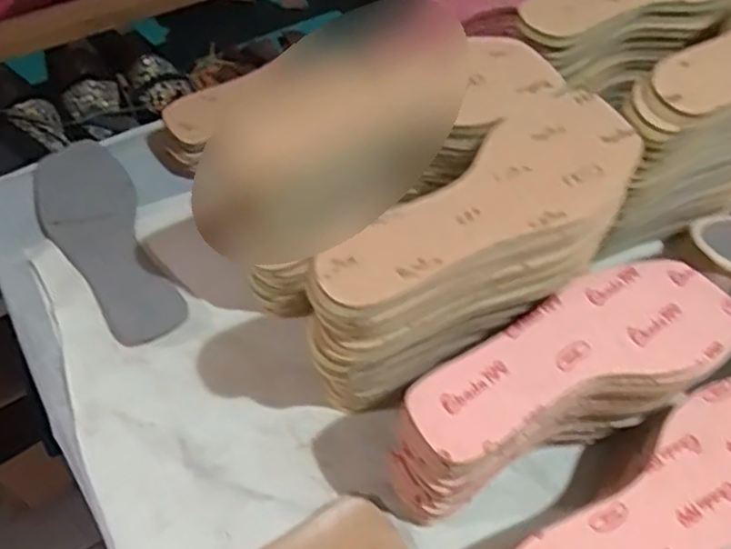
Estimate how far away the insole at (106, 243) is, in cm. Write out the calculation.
Opposite edges: (60, 151), (149, 341)
Real size ≈ 19.0 cm
Apparent size = √((149 − 60)² + (341 − 151)²) = 210 px
Focal length ≈ 700 px
Depth = focal length × real size ÷ apparent size = 700 × 19.0 ÷ 210 = 63.3 cm
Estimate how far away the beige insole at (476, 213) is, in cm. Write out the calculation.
Opposite edges: (343, 305), (613, 108)
Real size ≈ 20.2 cm
Apparent size = √((613 − 343)² + (305 − 108)²) = 334 px
Depth = focal length × real size ÷ apparent size = 700 × 20.2 ÷ 334 = 42.3 cm
